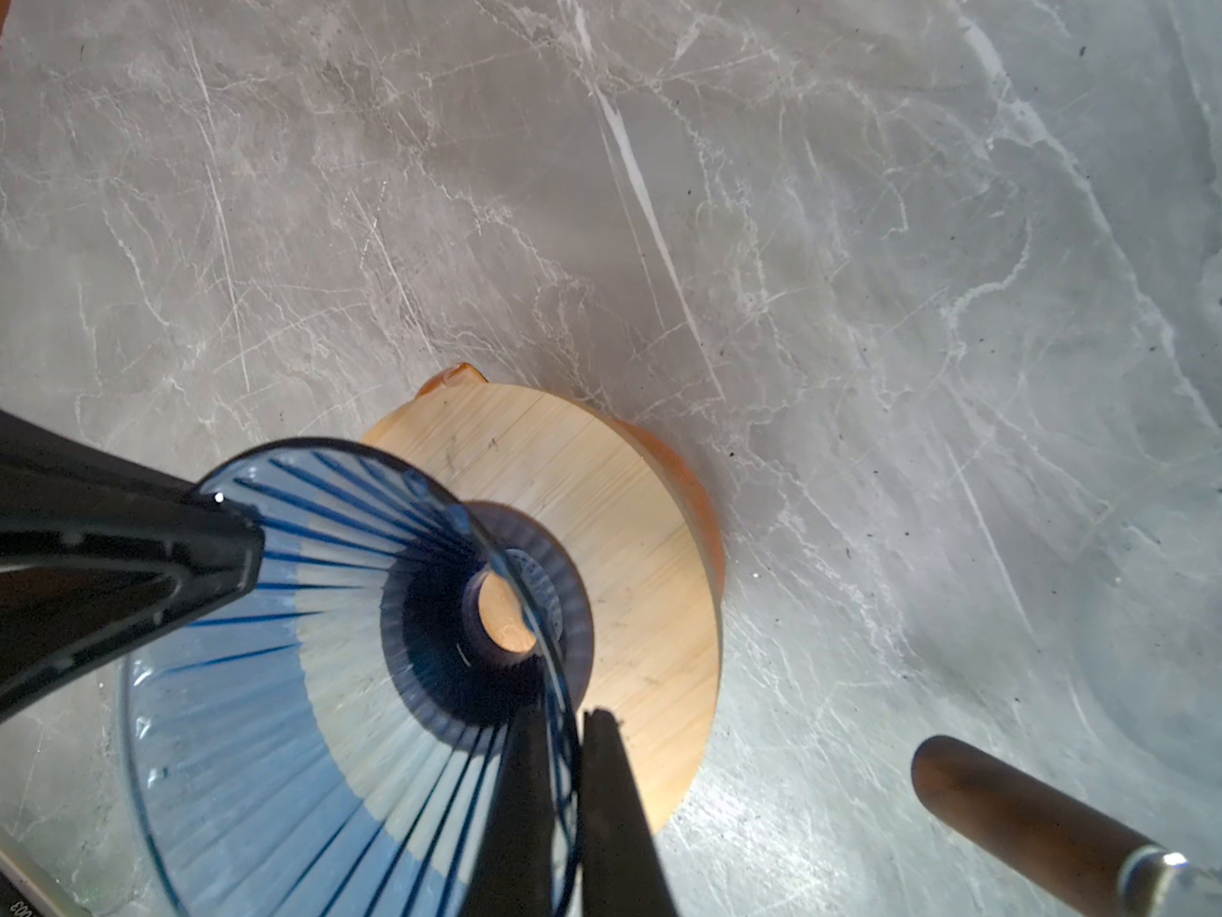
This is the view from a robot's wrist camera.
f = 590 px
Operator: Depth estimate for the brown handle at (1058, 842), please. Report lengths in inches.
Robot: About 5.3 in.
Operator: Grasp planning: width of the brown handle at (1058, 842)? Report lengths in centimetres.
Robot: About 2.1 cm.
